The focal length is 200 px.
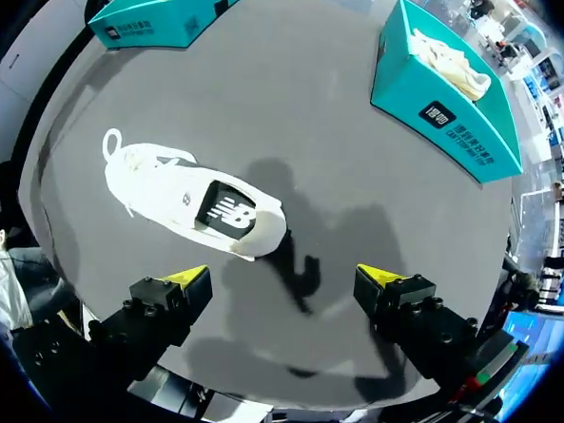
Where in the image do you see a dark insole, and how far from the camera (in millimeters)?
(228,210), 233 millimeters

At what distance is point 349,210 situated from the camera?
28.9 centimetres

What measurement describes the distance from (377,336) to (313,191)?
0.29 meters

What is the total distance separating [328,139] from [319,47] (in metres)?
0.22

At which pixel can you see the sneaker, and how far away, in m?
(187,200), 0.190 m

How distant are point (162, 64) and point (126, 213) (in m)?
0.31

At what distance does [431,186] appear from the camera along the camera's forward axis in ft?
0.99

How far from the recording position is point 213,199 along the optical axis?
23.1 centimetres

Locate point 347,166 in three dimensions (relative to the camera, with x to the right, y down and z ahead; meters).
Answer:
(0.101, -0.068, 0.293)

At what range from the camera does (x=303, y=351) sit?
0.27 meters

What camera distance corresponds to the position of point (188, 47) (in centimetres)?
28.8

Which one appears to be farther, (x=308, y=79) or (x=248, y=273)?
(x=308, y=79)

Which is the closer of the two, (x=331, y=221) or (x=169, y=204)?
(x=169, y=204)

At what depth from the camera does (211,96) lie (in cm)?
28.6

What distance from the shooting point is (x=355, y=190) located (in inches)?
11.47

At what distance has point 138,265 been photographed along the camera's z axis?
263 mm

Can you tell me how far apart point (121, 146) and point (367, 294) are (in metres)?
0.42

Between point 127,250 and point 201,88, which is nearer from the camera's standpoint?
point 127,250

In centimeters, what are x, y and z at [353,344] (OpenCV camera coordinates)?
(12.2, 23.3, 27.8)
